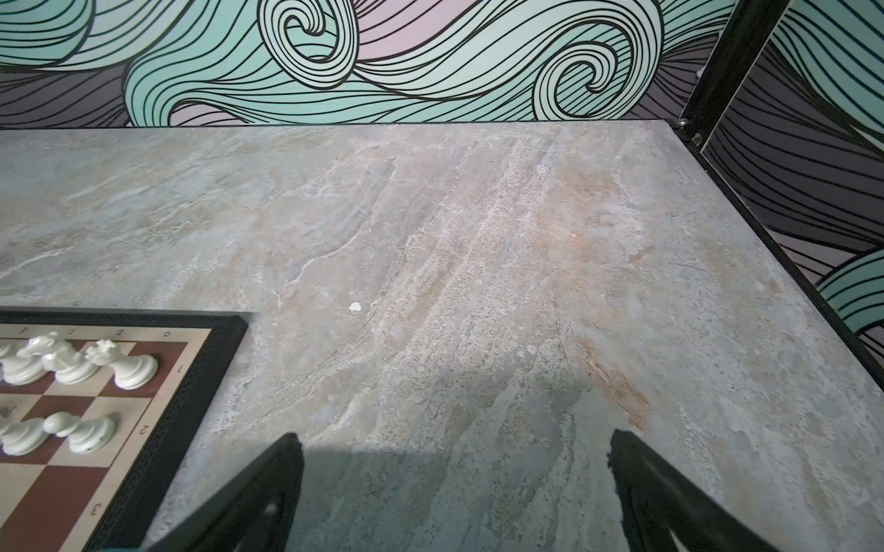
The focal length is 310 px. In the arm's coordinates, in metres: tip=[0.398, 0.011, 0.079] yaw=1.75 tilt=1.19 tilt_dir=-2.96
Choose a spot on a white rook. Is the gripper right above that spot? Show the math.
White rook: pixel (125, 365)
Spot straight below the gripper: (451, 491)
Error right in the picture ~ -0.176 m
Error up in the picture ~ 0.052 m
Picture right, in the arm's axes = (cos(yaw), sin(yaw)) = (cos(1.75), sin(1.75)) = (-0.178, 0.984)
Picture up, in the arm's axes = (-sin(yaw), cos(yaw)) = (-0.984, -0.178)
Move = error right * picture right + error up * picture up = -0.176 * (-0.178, 0.984) + 0.052 * (-0.984, -0.178) = (-0.020, -0.182) m
Target = tip + move = (0.398, 0.011) + (-0.020, -0.182) = (0.378, -0.171) m
Length of the move = sqrt((-0.020)**2 + (-0.182)**2) = 0.183 m
Lined up (within 0.02 m)? 0.183 >= 0.02, so no
